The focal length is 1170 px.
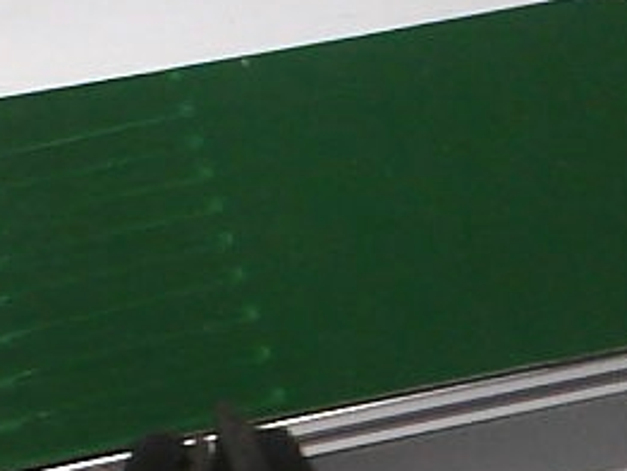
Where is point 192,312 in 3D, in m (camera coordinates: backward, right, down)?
(-0.344, -0.036, 0.023)

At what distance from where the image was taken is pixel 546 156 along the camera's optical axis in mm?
389

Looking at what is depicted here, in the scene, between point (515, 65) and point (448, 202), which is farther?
point (515, 65)

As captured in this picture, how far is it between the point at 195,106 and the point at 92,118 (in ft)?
0.116

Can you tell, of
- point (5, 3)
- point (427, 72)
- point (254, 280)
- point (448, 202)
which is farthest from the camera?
point (5, 3)

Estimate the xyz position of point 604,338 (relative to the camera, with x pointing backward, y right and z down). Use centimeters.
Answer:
(-34.3, 8.2, 2.9)

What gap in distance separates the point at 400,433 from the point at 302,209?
78 millimetres

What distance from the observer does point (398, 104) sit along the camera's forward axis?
40.3cm

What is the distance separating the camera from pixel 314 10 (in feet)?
1.777

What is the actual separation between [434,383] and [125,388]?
0.086 metres

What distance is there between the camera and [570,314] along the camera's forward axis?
348 millimetres

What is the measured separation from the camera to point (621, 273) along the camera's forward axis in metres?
0.358

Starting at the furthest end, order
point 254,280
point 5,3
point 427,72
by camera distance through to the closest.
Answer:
point 5,3, point 427,72, point 254,280

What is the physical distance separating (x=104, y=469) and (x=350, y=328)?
0.268 ft

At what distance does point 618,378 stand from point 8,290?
0.590 feet

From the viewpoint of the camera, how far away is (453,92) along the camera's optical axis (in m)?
0.408

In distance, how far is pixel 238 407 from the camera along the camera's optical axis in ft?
1.061

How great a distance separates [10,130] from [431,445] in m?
0.173

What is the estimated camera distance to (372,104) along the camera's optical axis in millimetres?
403

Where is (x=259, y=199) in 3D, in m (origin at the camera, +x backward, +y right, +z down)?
(-0.374, -0.017, -0.011)

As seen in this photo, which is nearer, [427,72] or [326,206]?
[326,206]

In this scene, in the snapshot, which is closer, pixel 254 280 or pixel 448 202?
pixel 254 280

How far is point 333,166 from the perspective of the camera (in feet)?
1.259
